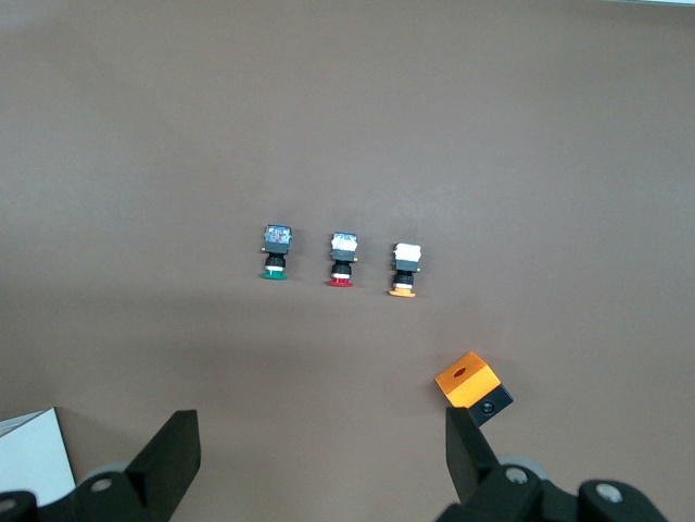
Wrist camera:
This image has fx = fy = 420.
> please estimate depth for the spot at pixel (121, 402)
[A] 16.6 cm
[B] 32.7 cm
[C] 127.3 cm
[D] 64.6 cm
D
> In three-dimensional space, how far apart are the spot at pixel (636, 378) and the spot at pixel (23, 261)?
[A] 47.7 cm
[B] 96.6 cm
B
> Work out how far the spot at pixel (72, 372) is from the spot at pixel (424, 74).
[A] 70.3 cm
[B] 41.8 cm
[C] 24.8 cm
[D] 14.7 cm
A
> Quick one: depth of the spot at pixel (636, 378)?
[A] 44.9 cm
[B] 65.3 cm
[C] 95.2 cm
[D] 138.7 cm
B
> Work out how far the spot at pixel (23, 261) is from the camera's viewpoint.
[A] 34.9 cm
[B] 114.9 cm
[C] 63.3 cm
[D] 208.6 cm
C
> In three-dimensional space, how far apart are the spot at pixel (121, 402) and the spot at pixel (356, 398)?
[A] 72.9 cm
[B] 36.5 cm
B
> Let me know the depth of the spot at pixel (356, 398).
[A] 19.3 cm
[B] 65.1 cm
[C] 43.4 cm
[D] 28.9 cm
B
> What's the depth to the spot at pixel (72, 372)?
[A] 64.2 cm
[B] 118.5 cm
A
